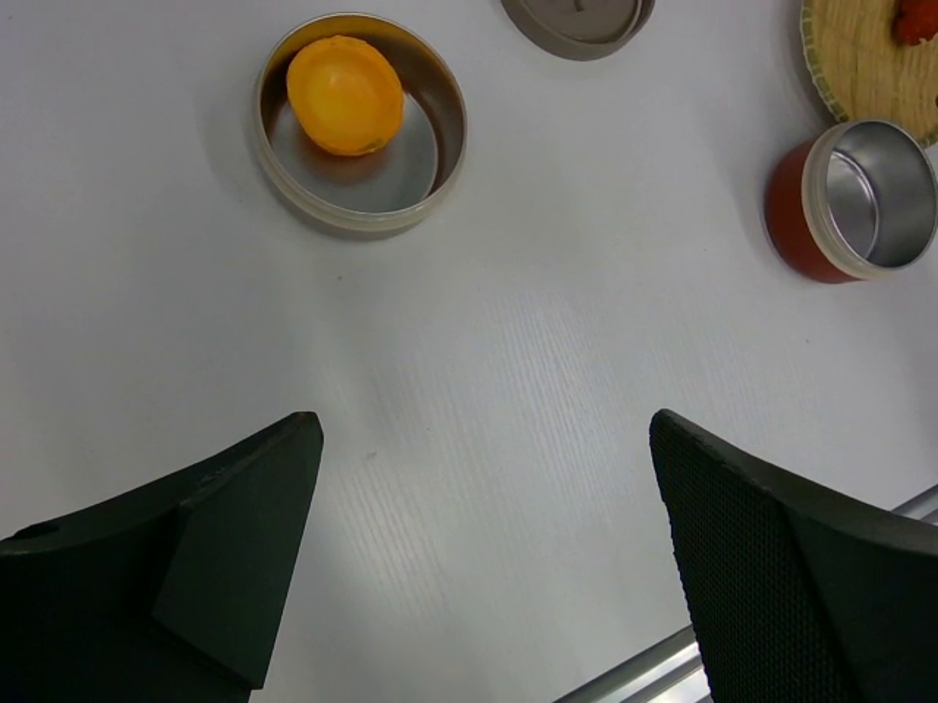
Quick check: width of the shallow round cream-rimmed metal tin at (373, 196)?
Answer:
about 114mm
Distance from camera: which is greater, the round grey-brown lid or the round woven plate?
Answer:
the round woven plate
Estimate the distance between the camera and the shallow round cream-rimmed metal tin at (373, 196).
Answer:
about 344mm
